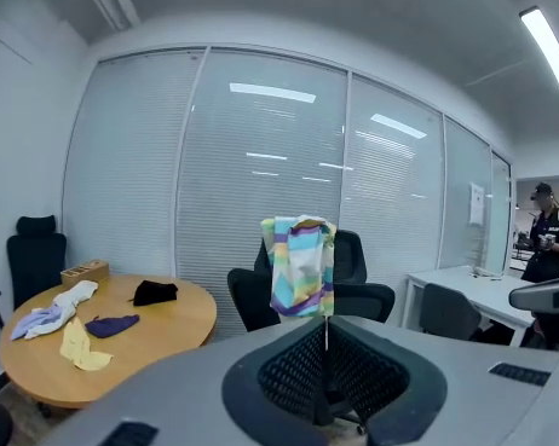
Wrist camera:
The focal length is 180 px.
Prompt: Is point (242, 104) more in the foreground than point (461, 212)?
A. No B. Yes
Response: B.

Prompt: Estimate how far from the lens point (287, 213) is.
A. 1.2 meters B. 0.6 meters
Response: A.

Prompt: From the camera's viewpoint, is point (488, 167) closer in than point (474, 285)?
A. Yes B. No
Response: B.

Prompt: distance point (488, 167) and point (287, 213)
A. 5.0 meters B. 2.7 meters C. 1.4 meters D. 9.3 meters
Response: B.

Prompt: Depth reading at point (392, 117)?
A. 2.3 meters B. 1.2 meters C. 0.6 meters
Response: B.

